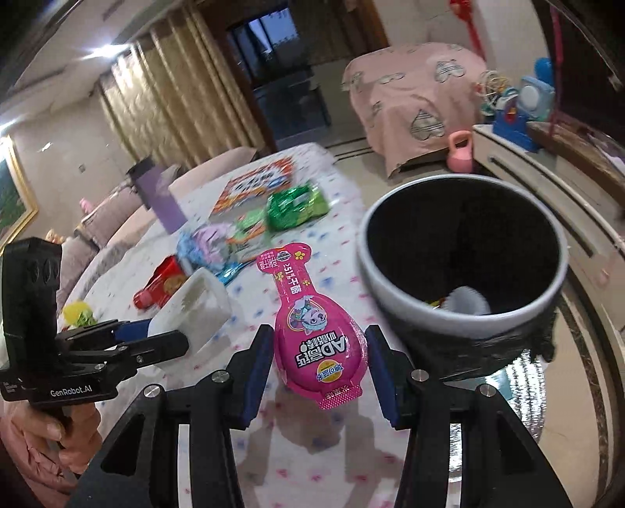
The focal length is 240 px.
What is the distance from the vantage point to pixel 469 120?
958 millimetres

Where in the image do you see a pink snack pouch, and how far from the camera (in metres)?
(313, 328), 0.105 metres

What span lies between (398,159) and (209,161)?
160.1 centimetres

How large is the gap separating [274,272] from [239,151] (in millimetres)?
2074

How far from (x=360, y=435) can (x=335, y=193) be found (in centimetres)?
31.3

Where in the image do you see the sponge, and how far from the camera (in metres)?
(195, 309), 0.148 metres

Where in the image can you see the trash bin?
(395, 285)

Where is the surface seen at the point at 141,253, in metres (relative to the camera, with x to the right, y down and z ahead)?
(-0.452, -0.039, 0.497)

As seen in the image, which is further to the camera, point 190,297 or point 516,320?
point 190,297

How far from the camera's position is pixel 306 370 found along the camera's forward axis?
9.5 cm

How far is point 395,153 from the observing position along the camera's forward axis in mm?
1186

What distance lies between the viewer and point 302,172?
1.517 ft

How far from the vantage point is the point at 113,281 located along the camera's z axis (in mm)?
461

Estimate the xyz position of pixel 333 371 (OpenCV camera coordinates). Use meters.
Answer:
(0.007, 0.043, 0.094)

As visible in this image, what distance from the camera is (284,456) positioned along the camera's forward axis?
12.4 cm

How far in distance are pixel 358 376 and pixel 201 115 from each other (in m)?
2.539

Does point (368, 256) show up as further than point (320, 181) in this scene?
No

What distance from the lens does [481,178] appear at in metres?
0.218

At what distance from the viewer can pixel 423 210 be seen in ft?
0.881
